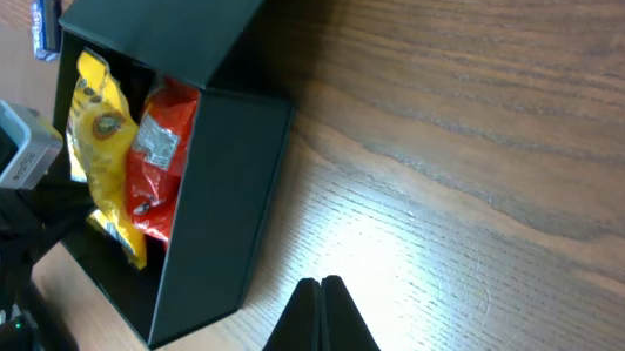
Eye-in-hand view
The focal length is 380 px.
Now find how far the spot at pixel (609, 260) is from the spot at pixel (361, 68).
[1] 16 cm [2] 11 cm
[1] 16 cm
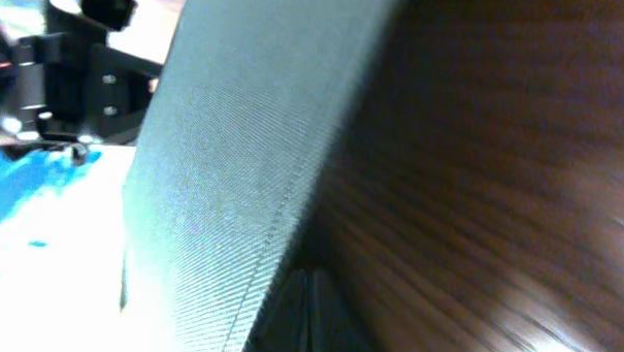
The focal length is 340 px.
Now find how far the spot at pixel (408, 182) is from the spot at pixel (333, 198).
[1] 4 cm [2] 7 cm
[1] 4 cm
